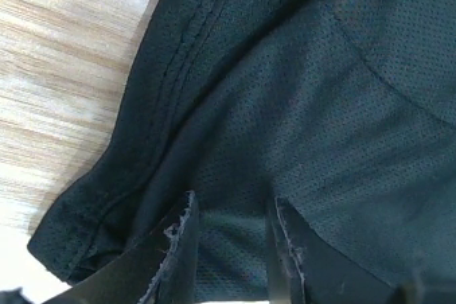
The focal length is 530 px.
<question>Is the loosely black t-shirt at pixel (x=413, y=15) right of the gripper or left of it?</question>
<answer>Right</answer>
<question>how far forward along the gripper's pointing direction is the loosely black t-shirt at pixel (x=413, y=15) relative to the finger tips</question>
<answer>39 mm</answer>
